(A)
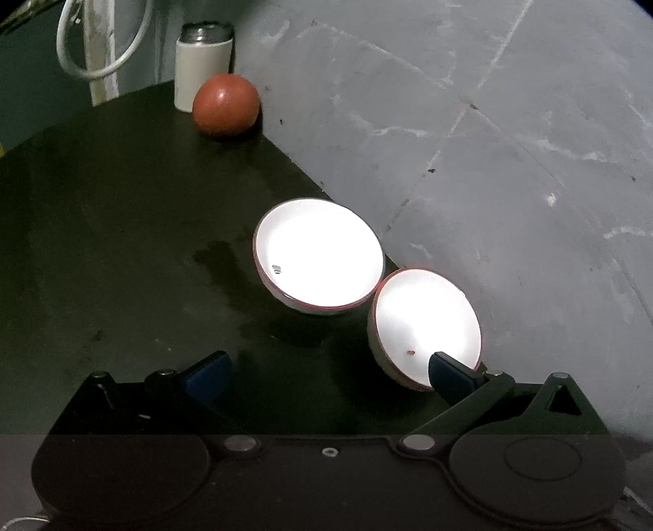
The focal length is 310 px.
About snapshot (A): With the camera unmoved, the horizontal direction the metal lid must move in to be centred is right.
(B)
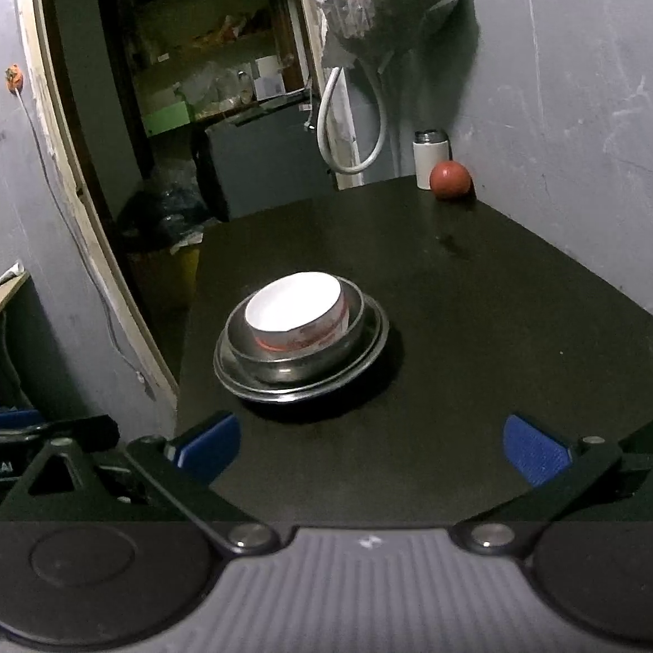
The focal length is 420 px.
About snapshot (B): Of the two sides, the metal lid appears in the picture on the right.
